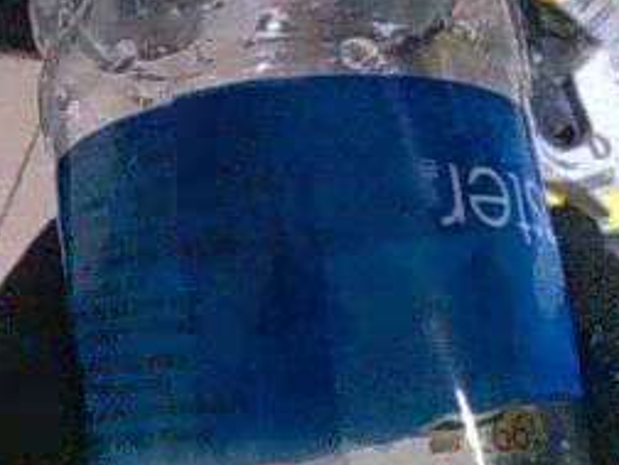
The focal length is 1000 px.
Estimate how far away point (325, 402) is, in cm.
6.8
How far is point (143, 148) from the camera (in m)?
0.074
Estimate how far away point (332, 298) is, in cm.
6.9
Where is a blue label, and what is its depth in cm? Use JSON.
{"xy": [310, 262], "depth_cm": 6.9}
